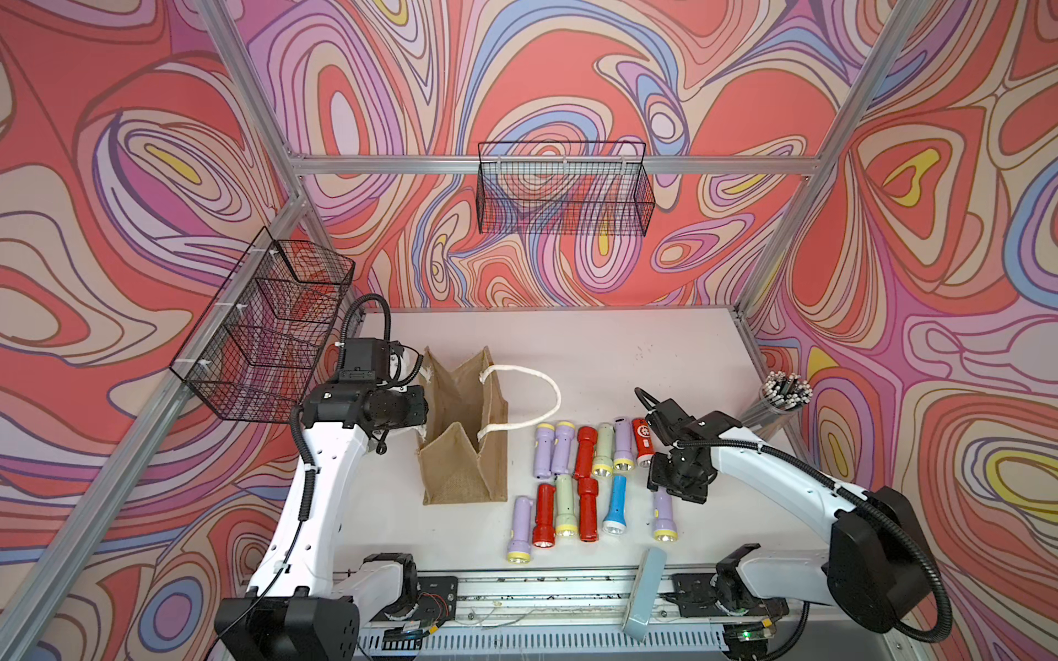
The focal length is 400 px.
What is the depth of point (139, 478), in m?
0.539
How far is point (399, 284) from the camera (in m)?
1.191
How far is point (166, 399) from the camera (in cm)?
59.0
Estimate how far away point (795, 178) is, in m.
0.941
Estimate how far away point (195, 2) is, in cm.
67.3
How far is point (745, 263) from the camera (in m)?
1.145
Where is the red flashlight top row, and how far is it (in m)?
(588, 437), 0.925 m
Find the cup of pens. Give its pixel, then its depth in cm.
(785, 390), 86.4 cm
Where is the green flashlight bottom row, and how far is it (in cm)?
(565, 488), 85.1 cm
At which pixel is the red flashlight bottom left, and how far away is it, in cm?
(544, 537), 79.6 cm
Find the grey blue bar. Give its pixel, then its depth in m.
(649, 575), 0.732 m
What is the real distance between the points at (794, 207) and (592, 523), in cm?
88.6
